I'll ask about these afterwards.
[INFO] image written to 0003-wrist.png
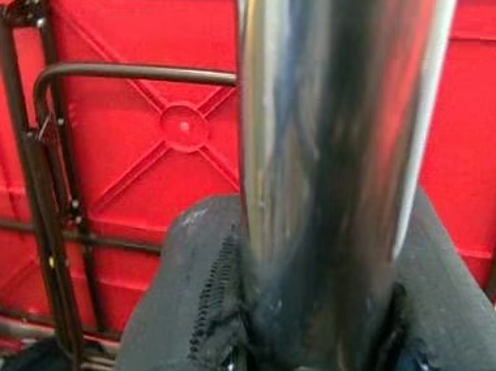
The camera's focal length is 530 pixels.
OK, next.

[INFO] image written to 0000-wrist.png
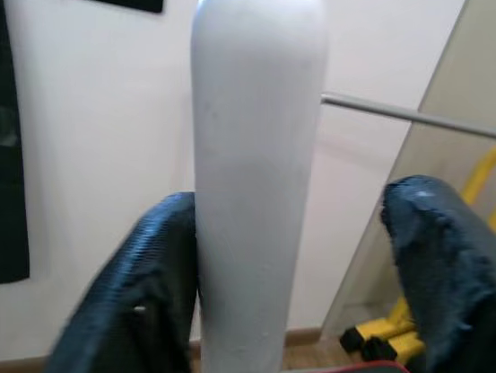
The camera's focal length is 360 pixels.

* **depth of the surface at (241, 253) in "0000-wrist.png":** 7.4 cm
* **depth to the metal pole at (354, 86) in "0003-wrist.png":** 6.8 cm
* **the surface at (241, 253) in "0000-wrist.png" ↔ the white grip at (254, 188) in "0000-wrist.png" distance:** 1.5 cm
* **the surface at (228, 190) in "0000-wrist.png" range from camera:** 6.8 cm
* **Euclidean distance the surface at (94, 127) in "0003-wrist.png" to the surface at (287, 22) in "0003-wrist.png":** 66.8 cm
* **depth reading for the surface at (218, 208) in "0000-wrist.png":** 7.1 cm
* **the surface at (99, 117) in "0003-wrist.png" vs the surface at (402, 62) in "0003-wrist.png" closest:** the surface at (402, 62) in "0003-wrist.png"
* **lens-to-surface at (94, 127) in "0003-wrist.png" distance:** 69.8 cm
